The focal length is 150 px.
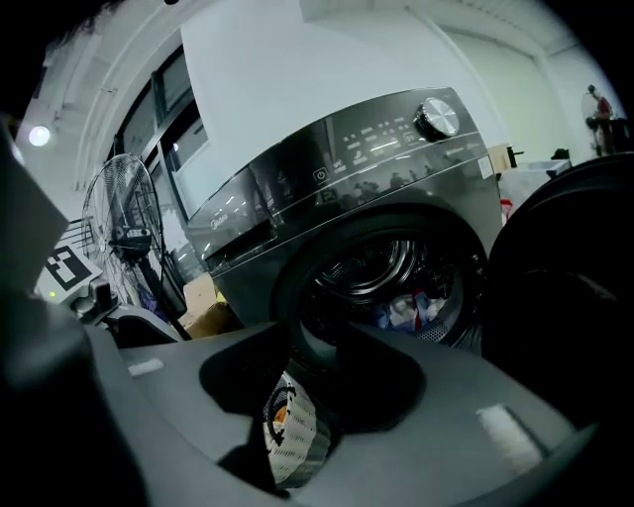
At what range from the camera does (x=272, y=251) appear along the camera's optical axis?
0.23 meters

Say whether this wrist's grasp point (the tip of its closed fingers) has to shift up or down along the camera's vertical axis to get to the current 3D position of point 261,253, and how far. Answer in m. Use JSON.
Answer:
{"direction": "up", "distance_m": 0.044}

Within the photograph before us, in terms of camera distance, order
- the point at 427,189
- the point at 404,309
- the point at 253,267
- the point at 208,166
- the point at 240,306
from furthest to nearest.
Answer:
the point at 208,166, the point at 404,309, the point at 240,306, the point at 253,267, the point at 427,189

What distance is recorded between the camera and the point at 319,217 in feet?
0.67

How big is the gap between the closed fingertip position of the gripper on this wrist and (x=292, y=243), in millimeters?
135

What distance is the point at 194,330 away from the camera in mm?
713

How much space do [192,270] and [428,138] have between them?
228.3cm

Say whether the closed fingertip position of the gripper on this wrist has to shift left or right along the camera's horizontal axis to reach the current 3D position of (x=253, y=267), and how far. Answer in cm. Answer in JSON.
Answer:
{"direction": "left", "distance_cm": 10.4}

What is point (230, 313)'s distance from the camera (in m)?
1.02

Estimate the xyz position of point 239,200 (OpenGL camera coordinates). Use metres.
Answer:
(-0.121, 0.077, -0.216)

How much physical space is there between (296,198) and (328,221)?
5.5cm

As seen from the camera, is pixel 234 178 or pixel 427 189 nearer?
pixel 427 189

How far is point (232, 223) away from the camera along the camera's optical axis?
23.2cm

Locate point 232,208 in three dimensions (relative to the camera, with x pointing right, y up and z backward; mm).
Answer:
(-137, 66, -224)

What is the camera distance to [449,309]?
272 millimetres

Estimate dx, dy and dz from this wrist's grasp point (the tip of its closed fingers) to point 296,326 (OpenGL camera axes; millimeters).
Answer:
(-30, -102, -170)

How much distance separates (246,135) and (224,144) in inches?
7.33

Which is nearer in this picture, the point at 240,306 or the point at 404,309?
the point at 240,306

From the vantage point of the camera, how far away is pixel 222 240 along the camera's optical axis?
0.810ft

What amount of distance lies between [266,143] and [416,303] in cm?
114.9

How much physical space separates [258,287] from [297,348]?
0.559ft

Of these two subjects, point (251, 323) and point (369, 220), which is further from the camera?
point (251, 323)

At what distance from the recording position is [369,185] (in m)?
0.18

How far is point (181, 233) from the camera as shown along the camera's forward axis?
56.59 inches

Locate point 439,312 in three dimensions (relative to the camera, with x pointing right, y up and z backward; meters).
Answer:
(0.332, -0.171, -0.314)

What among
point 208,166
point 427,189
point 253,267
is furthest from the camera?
point 208,166

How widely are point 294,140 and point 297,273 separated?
0.20m
